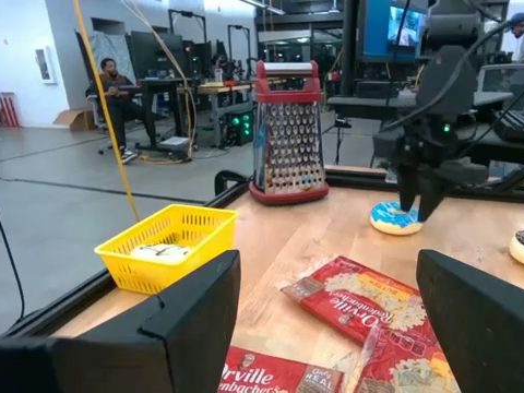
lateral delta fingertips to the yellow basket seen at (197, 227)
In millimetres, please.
Estimate: 155 millimeters left.
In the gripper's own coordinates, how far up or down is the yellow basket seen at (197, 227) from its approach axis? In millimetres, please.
It's 158 millimeters down in the gripper's frame.
